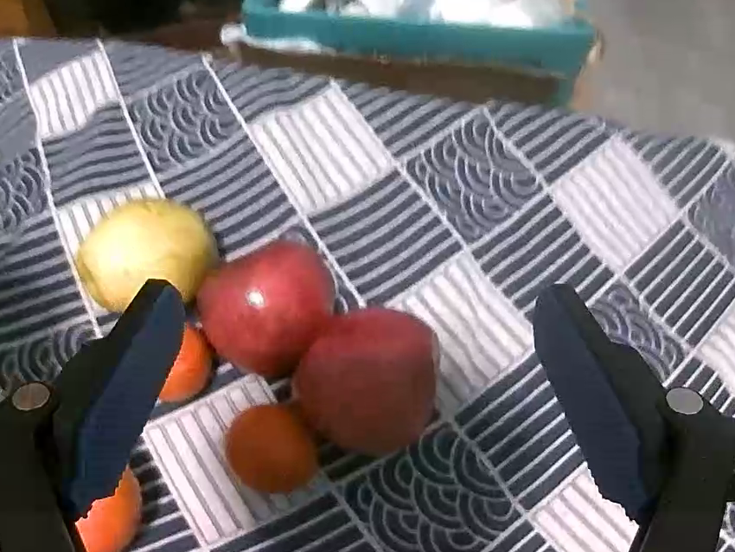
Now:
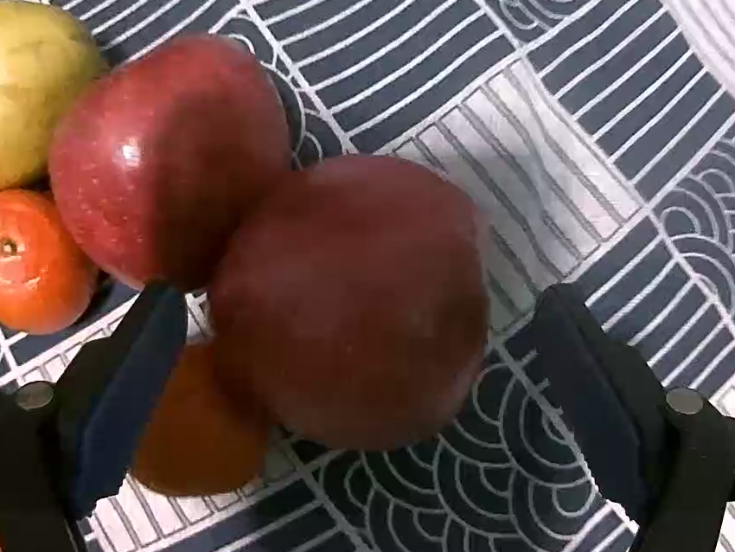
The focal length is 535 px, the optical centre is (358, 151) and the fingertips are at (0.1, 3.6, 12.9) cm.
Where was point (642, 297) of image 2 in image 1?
[540, 391]
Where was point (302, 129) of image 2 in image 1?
[336, 293]
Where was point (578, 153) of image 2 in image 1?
[500, 309]
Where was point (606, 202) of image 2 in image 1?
[517, 337]
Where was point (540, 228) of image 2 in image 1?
[475, 352]
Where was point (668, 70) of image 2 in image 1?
[565, 255]
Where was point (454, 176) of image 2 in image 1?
[423, 321]
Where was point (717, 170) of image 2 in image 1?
[595, 315]
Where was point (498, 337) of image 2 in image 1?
[449, 414]
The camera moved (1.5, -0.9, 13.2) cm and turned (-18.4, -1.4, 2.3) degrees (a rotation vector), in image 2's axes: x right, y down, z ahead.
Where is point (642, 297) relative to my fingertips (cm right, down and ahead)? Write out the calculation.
In image 1: (540, 391)
Lens distortion: too large to triangulate
Depth ≈ 15.9 cm
Right of the camera ≈ 9.7 cm
Down from the camera ≈ 5.0 cm
From the fingertips = (right, down, depth) - fingertips = (9.7, 5.0, 15.9) - (0.1, 3.6, 12.9) = (9.6, 1.4, 3.0) cm
Is that point where the fingertips would close? no
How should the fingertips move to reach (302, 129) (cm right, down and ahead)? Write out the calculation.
In image 1: (336, 293)
Lens distortion: small
With the camera's turn undone = (336, 293) rotated by (18.4, 1.4, -2.3) degrees = (352, 118)
Parallax in x = 352 - 302 = 50 px
Pixels from centre = 352 - 358 = -6 px
Depth = (focal length × move right - pixels from centre × move ahead) / parallax = (535 × 1.5 - (-6) × 13.2) / 50 = (802.5 - (-79.2)) / 50 = 881.7 / 50 = 17.6 cm
Right of the camera = (x - centre x) × depth / focal length = (302 - 358) × 17.6 / 535 = -1.8 cm
Down from the camera = (y - centre y) × depth / focal length = (129 - 151) × 17.6 / 535 = -0.7 cm
From the fingertips = (right, down, depth) - fingertips = (-1.8, -0.7, 17.6) - (0.1, 3.6, 12.9) = (-1.9, -4.3, 4.7) cm
Is that point where the fingertips would close? no
